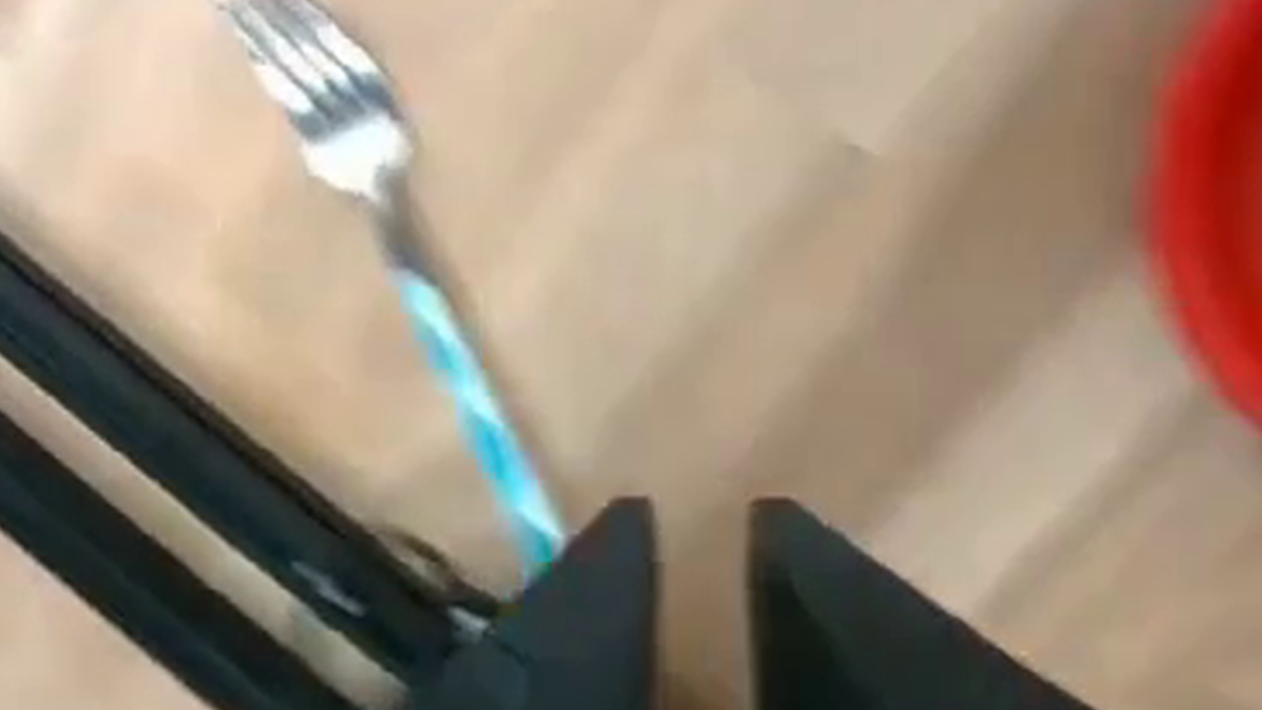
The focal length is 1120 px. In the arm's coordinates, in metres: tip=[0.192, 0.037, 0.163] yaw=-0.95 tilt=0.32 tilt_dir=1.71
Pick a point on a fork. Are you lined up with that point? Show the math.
Fork: pixel (456, 370)
Where the gripper would land: (859, 304)
Gap right in the picture ≈ -0.107 m
Gap up in the picture ≈ -0.022 m
Picture right, in the arm's axes = (cos(yaw), sin(yaw)) = (cos(-0.95), sin(-0.95)) = (0.582, -0.813)
Picture up, in the arm's axes = (-sin(yaw), cos(yaw)) = (0.813, 0.582)
Move = gap right * picture right + gap up * picture up = -0.107 * (0.582, -0.813) + (-0.022) * (0.813, 0.582) = (-0.080, 0.074) m
New position = tip + move = (0.192, 0.037) + (-0.080, 0.074) = (0.112, 0.111) m
Length of the move = sqrt((-0.080)^2 + 0.074^2) = 0.109 m
Lined up (within 0.02 m)? 0.109 >= 0.02, so no
